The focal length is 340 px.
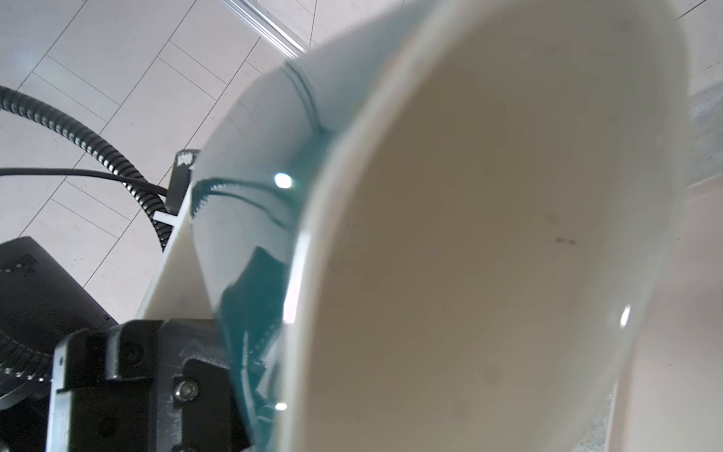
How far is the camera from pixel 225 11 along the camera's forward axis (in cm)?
80.0

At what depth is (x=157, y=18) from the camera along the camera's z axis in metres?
0.768

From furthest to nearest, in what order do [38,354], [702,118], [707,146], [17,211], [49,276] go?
[17,211] → [702,118] → [707,146] → [49,276] → [38,354]

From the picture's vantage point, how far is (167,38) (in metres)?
0.768

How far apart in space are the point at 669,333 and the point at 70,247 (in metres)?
0.887

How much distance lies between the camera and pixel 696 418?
0.191m

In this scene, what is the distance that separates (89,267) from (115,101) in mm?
297

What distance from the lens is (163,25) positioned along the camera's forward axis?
2.524 ft

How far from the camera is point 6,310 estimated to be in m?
0.175

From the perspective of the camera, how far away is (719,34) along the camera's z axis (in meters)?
0.324

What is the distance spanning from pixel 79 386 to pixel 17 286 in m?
0.086

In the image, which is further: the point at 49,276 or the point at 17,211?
the point at 17,211

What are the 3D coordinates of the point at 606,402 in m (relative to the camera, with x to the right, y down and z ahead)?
(0.204, 0.136, 0.249)

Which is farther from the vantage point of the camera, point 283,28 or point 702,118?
point 283,28

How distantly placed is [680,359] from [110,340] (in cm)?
34.7

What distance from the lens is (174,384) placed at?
0.134m

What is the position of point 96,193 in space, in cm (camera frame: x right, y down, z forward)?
(-49.0, -5.0, 70.3)

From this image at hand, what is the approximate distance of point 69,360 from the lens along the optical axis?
13.1 centimetres

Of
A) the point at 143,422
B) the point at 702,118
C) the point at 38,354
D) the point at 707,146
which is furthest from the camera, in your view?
the point at 702,118

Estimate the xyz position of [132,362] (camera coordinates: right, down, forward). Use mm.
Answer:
(-88, 50, 135)

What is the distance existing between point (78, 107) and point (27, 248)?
25.83 inches

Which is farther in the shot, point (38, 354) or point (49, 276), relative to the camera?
point (49, 276)

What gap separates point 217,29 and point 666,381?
0.906 metres
